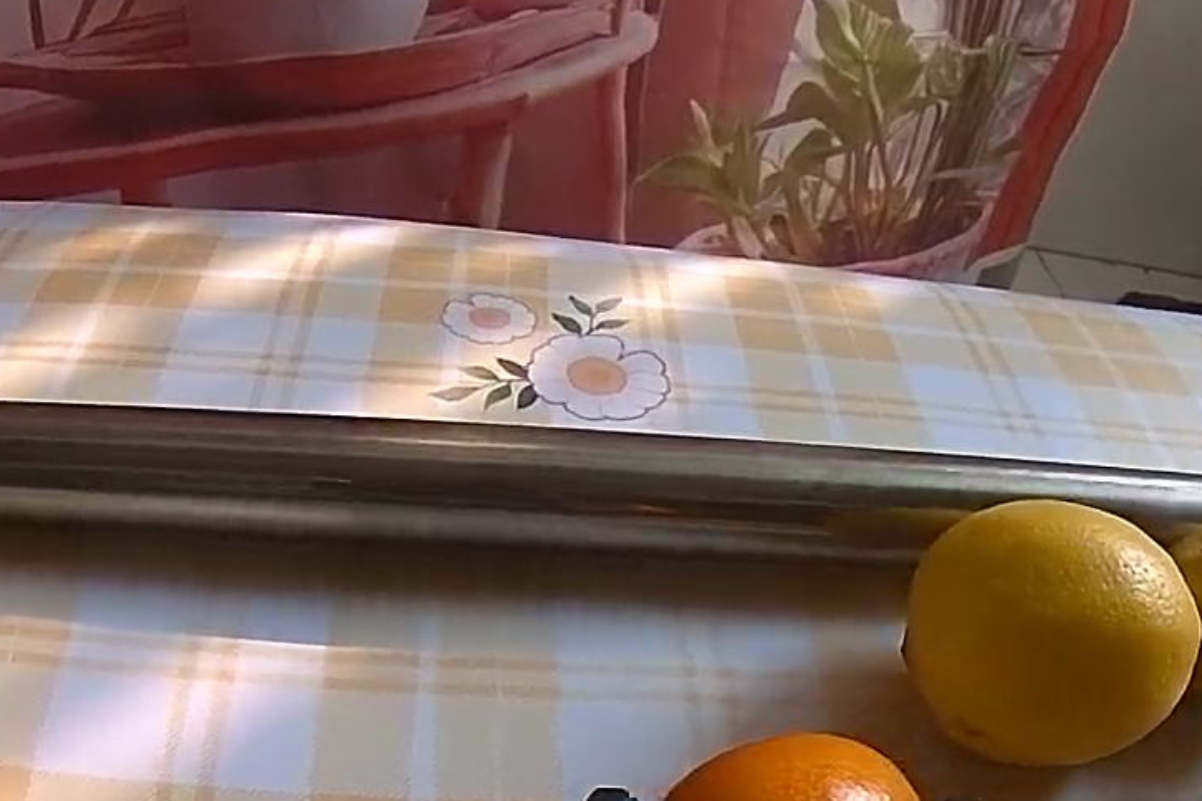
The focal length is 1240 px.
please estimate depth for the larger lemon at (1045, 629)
0.234 m

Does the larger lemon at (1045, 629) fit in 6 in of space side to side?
yes

